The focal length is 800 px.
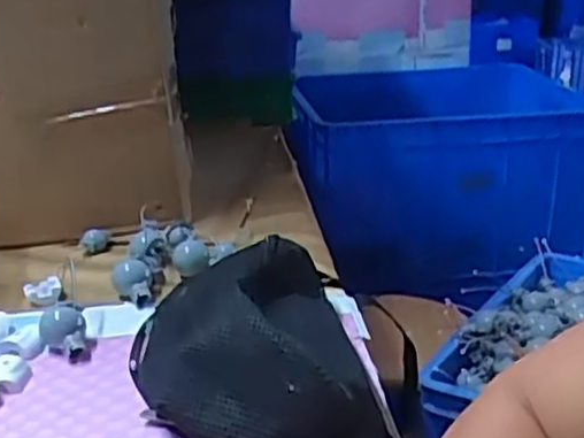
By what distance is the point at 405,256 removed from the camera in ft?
5.094

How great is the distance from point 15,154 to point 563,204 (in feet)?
3.955

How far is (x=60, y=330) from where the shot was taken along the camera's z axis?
26.97 inches

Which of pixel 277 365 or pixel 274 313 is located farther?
pixel 274 313

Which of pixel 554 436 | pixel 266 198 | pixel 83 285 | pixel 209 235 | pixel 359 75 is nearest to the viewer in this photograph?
pixel 554 436

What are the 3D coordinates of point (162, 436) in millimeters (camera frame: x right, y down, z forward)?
(-90, 151, 554)

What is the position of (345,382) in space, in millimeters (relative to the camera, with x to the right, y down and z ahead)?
(34, 103, 499)

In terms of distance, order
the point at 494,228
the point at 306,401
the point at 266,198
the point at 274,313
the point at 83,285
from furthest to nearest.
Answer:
the point at 494,228 > the point at 266,198 > the point at 83,285 > the point at 274,313 > the point at 306,401

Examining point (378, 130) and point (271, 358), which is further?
point (378, 130)

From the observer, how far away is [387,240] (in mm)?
1541

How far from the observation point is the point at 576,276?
1.214m

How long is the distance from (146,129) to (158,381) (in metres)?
0.469

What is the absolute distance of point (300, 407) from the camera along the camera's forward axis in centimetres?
49.4

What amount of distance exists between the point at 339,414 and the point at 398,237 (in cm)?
109.8

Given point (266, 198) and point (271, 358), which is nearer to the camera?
point (271, 358)

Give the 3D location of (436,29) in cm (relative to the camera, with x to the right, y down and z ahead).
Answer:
(42.5, -55.8, 236.5)

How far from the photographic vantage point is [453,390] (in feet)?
3.052

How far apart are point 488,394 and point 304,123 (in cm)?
118.0

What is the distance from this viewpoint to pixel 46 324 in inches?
27.73

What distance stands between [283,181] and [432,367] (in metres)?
0.347

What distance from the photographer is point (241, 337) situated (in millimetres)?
533

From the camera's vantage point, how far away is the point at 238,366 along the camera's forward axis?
51.7 centimetres

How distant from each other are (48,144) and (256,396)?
52.9 cm
